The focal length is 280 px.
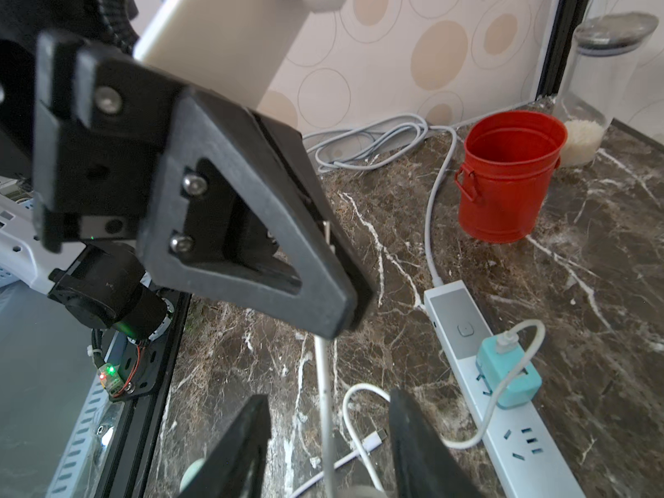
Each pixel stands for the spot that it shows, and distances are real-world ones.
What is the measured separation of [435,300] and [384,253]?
4.41 inches

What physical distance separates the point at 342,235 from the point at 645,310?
0.35 meters

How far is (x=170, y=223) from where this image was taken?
95 millimetres

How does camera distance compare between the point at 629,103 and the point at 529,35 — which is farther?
the point at 529,35

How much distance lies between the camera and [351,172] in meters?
0.54

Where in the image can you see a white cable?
[325,387]

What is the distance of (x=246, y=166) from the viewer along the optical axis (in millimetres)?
80

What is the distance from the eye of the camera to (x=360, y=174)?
1.725ft

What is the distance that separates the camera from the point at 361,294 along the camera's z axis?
89 millimetres

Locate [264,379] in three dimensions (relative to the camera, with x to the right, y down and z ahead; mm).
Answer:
(-81, 146, 332)

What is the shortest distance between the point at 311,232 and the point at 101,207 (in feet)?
0.24

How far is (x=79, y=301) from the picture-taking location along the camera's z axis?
30.9 cm

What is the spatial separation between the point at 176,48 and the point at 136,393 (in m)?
0.41

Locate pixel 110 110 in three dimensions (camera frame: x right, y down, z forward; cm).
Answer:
(-6.2, -3.6, 7.6)

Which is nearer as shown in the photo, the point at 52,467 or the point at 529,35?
the point at 52,467

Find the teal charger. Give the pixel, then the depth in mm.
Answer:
(508, 375), 194 mm

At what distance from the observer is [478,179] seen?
1.017ft

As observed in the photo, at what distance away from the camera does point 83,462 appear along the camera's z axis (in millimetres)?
325

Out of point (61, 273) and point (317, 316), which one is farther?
point (61, 273)
